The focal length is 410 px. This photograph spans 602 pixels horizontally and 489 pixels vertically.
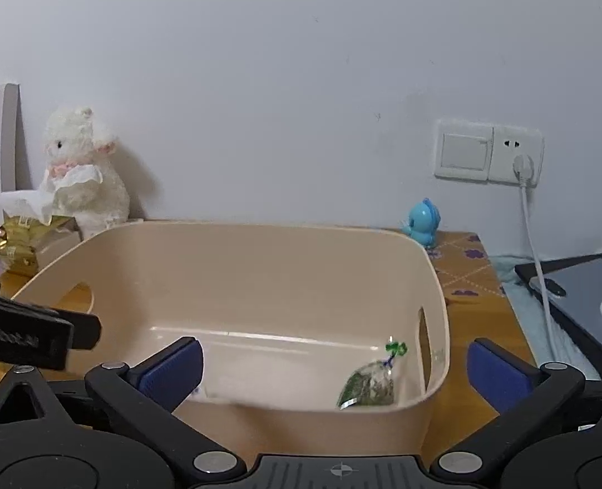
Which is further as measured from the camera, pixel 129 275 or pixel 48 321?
pixel 129 275

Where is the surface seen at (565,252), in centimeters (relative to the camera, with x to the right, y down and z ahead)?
(46.1, 1.5, 62.5)

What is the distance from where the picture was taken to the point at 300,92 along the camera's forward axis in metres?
0.593

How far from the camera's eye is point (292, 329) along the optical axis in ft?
1.277

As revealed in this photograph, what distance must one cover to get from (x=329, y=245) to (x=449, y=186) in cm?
34.7

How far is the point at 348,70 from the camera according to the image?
56.8cm

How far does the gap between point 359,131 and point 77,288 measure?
461 mm

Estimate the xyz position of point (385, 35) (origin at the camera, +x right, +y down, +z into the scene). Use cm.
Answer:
(11.7, -30.2, 53.7)

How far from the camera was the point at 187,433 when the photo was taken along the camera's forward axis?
0.218 ft

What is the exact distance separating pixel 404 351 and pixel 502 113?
0.437 meters

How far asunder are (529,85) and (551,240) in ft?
0.876

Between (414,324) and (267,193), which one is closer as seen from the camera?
(414,324)

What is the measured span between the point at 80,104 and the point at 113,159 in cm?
12.5

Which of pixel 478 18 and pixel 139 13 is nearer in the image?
pixel 478 18

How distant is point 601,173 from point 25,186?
3.615 ft

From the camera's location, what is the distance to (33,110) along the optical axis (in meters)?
0.669

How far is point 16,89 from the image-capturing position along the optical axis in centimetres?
64.9

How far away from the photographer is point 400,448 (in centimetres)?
18.6

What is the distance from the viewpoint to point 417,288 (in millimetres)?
310

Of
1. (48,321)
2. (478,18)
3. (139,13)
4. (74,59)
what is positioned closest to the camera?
(48,321)

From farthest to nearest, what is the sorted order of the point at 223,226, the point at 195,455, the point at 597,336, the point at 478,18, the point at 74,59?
1. the point at 74,59
2. the point at 478,18
3. the point at 597,336
4. the point at 223,226
5. the point at 195,455

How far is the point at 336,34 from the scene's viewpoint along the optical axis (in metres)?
0.548

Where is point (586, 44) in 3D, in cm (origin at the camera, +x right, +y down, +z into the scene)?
(43.3, -31.4, 47.5)
